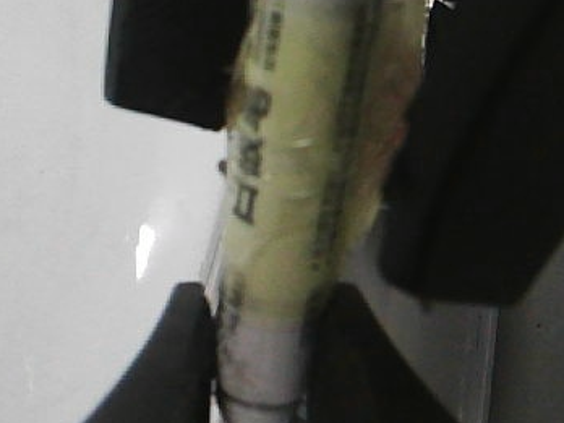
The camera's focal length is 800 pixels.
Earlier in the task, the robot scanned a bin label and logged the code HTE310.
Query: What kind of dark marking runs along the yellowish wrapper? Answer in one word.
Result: Characters
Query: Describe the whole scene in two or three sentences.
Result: A long, narrow item with a yellowish printed wrapper is in the middle of the view, between dark gripper fingers. Behind it is a shiny white surface, and there are large black shapes near the top and on the right. The picture is rather blurry.
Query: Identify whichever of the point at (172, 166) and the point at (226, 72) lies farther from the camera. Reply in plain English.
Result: Between the point at (172, 166) and the point at (226, 72), the more distant from the lens is the point at (172, 166).
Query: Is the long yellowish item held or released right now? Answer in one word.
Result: Held
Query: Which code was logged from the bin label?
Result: HTE310
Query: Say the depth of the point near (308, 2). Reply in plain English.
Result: The camera sees the point near (308, 2) at a depth of 3.0 inches.
